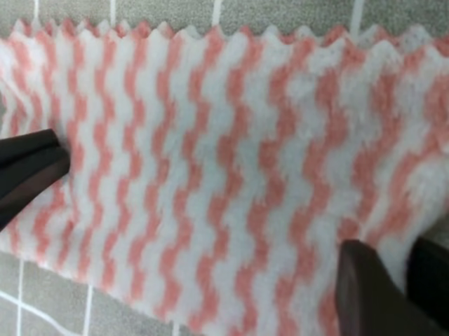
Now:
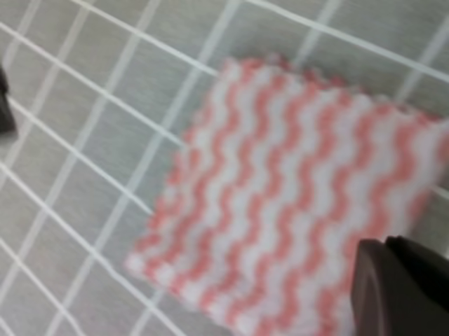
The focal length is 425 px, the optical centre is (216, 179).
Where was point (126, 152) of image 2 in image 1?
out of view
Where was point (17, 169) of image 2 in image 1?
out of view
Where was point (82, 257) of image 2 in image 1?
out of view
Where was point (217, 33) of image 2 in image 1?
out of view
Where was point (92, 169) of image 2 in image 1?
out of view
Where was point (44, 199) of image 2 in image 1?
out of view
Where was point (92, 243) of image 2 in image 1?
out of view
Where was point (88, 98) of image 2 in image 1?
out of view
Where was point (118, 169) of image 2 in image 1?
out of view
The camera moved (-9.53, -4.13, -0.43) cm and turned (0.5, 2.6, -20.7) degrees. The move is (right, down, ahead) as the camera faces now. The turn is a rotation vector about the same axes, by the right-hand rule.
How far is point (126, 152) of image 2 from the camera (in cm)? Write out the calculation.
Match in image 1: out of view, so can't triangulate
Depth by eye ≈ 23.1 cm
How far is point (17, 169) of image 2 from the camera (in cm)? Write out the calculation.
Match in image 1: out of view, so can't triangulate
Depth by eye ≈ 26.7 cm
